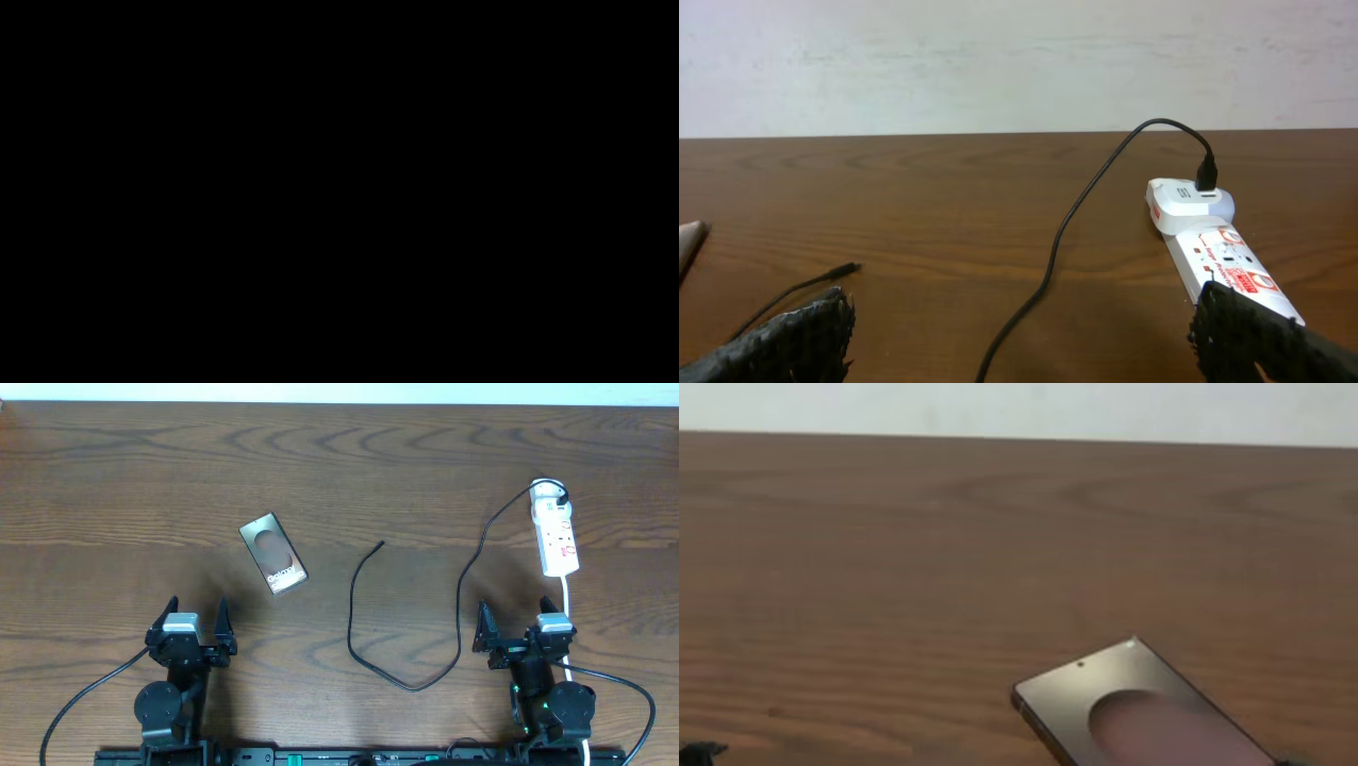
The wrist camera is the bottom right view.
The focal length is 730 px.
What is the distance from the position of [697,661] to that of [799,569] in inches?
3.62

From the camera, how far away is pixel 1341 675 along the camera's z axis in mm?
378

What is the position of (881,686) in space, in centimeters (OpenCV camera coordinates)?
(-6.7, 5.4, 35.6)

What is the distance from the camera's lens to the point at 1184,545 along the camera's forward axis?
0.48 m

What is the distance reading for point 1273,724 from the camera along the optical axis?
0.35 meters

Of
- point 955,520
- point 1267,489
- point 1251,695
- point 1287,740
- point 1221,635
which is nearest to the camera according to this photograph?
point 1287,740

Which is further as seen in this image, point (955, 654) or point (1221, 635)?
point (1221, 635)

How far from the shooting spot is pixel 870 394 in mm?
596

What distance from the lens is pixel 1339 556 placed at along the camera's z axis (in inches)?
18.71

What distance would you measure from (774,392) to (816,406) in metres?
0.04

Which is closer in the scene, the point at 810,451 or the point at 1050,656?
the point at 1050,656

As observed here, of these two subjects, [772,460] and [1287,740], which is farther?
[772,460]

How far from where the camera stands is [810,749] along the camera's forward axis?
1.054ft

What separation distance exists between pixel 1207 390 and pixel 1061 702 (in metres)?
0.36

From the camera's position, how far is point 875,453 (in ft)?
1.91

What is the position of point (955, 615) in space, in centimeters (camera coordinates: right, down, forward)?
(-3.5, 2.2, 40.7)

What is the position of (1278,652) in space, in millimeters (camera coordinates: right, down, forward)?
(137, 41, 391)

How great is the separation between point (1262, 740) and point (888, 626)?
19.6 centimetres

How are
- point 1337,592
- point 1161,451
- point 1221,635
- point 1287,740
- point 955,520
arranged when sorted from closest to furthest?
point 1287,740
point 1221,635
point 1337,592
point 955,520
point 1161,451

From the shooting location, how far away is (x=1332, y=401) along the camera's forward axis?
610mm

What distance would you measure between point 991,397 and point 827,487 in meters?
0.16

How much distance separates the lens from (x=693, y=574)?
428mm

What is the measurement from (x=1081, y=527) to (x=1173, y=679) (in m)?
0.16
